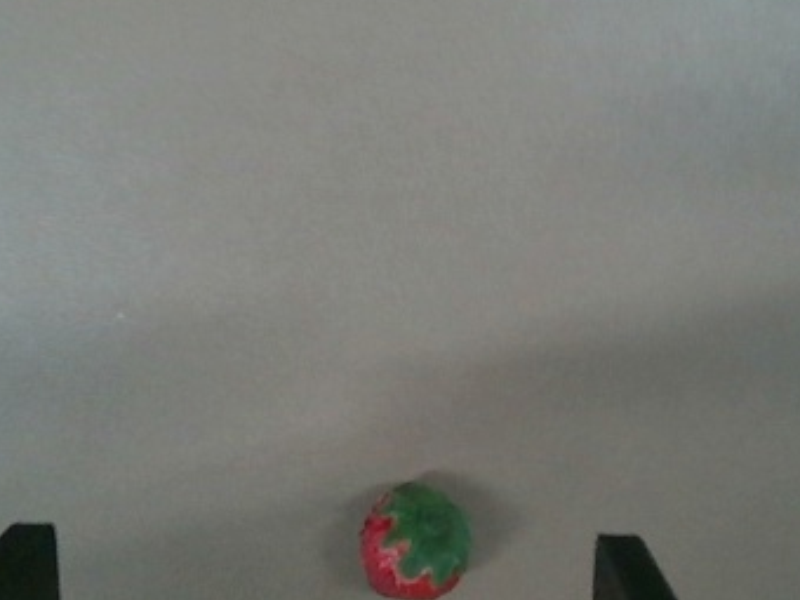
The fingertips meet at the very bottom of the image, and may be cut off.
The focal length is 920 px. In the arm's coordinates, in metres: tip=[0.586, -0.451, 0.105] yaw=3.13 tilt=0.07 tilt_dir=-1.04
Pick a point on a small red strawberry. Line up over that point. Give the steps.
Small red strawberry: pixel (420, 540)
Spot straight below the gripper: (362, 436)
Offset right in the picture ≈ 0.016 m
Offset up in the picture ≈ -0.023 m
Picture right, in the arm's axes = (cos(yaw), sin(yaw)) = (cos(3.13), sin(3.13)) = (-1.000, 0.012)
Picture up, in the arm's axes = (-sin(yaw), cos(yaw)) = (-0.012, -1.000)
Move = offset right * picture right + offset up * picture up = 0.016 * (-1.000, 0.012) + (-0.023) * (-0.012, -1.000) = (-0.016, 0.023) m
New position = tip + move = (0.586, -0.451) + (-0.016, 0.023) = (0.570, -0.428) m
Distance to move = sqrt((-0.016)^2 + 0.023^2) = 0.028 m
Lined up already (within 0.02 m)? 0.028 >= 0.02, so no
